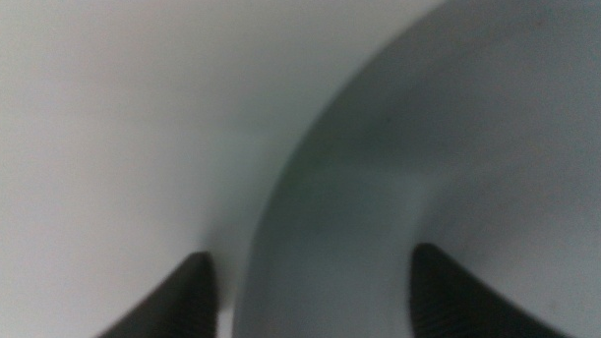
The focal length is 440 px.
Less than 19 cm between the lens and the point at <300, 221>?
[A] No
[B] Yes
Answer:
[B] Yes
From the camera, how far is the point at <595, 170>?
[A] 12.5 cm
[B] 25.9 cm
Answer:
[A] 12.5 cm
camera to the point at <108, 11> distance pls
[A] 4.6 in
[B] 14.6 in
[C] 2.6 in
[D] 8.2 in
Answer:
[A] 4.6 in
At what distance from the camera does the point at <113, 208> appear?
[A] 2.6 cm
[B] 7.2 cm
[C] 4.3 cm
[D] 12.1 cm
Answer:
[D] 12.1 cm
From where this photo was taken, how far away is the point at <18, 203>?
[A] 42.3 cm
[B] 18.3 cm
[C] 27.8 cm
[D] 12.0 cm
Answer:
[D] 12.0 cm
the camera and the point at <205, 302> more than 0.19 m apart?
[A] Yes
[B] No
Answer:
[B] No
